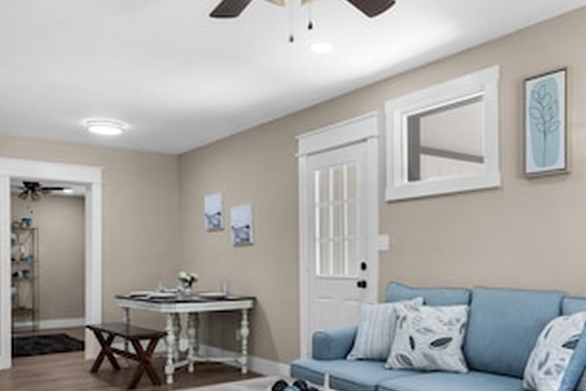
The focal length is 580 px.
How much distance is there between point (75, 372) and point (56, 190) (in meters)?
4.62

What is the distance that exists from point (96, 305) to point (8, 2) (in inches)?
169

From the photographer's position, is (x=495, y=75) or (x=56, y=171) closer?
(x=495, y=75)

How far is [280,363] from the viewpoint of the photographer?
5.31 m

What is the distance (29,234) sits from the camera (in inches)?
388

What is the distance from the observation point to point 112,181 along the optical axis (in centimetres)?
695

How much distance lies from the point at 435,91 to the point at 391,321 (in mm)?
1559

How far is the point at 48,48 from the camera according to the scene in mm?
3871

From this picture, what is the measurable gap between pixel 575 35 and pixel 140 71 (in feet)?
9.39

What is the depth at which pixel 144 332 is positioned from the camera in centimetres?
522

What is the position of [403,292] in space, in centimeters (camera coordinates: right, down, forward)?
(73, 64, 371)

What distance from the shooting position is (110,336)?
5.67m

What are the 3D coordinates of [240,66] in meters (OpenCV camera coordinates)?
(-0.35, -0.87, 4.11)

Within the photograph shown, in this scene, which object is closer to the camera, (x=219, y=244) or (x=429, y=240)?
(x=429, y=240)

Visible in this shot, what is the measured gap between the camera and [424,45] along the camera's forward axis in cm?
363

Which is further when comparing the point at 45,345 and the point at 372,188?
the point at 45,345

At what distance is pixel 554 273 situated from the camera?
3070mm

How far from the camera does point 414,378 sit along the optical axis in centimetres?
285

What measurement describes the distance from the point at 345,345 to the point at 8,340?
13.7 feet

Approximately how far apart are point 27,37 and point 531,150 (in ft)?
9.95

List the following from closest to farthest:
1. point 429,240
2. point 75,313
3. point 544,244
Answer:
1. point 544,244
2. point 429,240
3. point 75,313

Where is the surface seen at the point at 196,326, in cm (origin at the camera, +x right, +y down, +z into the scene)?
(-105, 146, 642)

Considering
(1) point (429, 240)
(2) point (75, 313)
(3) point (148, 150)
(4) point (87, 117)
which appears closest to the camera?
(1) point (429, 240)
